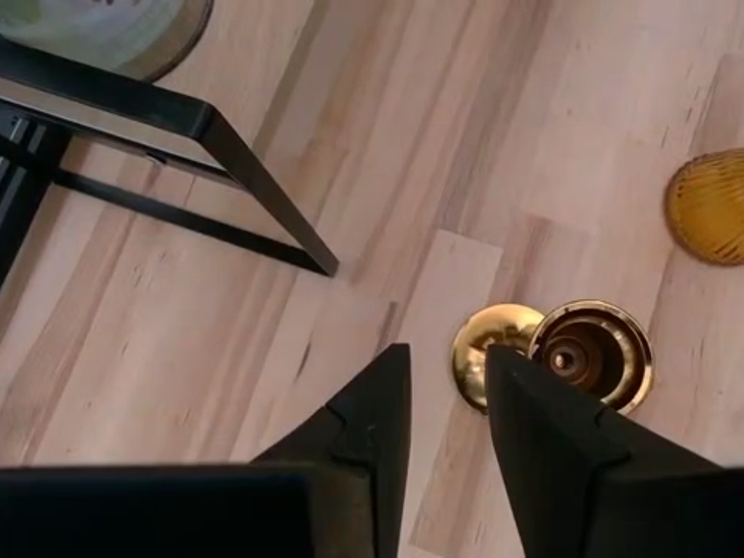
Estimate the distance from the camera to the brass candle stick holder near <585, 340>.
About 14.1 cm.
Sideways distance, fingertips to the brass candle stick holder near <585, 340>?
4.0 cm right.
